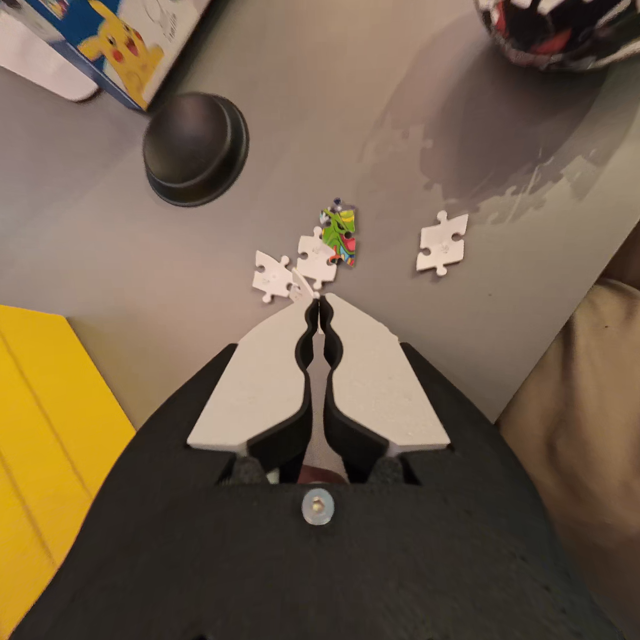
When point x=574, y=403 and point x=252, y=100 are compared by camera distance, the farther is point x=252, y=100.
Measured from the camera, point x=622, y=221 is 14.8 centimetres away.
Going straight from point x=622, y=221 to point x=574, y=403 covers 10.5 centimetres.
